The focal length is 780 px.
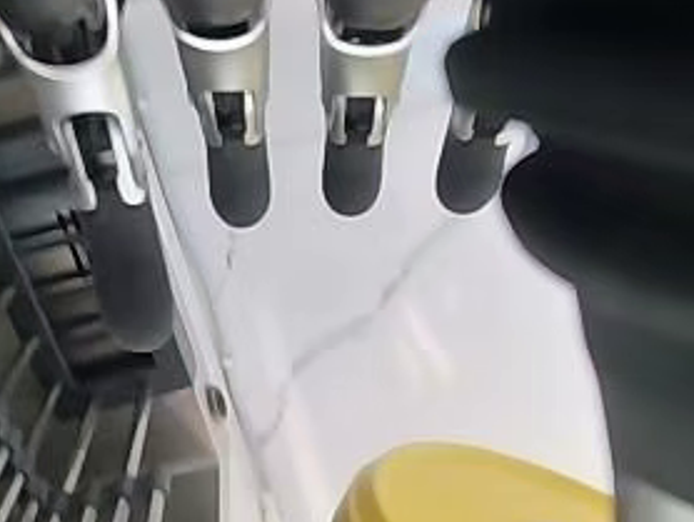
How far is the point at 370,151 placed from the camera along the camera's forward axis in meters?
0.15

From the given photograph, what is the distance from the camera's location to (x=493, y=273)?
2.203 feet

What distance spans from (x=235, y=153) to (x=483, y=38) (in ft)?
0.32

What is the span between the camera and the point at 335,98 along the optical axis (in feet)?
0.48

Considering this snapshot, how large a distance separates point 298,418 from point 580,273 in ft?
2.12

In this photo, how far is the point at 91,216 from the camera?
115 mm

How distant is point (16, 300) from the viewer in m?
0.43

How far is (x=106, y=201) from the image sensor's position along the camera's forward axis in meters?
0.11

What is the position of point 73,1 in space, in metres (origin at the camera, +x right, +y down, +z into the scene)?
(-0.029, -0.027, 0.087)

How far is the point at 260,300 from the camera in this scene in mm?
658

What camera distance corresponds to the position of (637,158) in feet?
0.21

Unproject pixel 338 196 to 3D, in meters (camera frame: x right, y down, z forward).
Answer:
(-0.002, -0.013, 0.160)

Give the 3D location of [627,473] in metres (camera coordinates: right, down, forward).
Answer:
(0.030, 0.023, 0.082)

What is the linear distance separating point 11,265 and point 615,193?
0.41 metres

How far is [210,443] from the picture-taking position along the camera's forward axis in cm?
47.4
